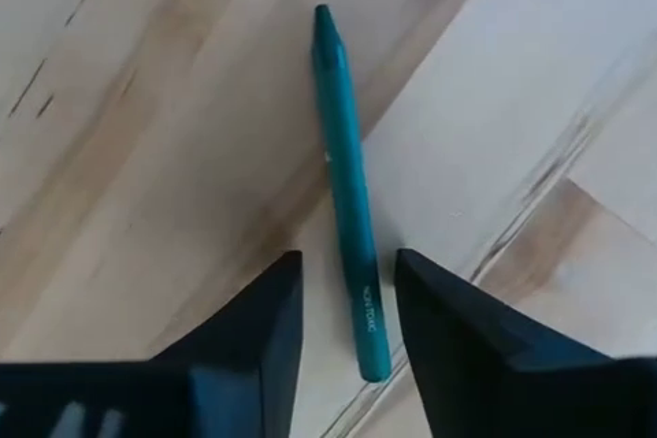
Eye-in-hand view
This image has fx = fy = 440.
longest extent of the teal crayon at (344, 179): 3 inches
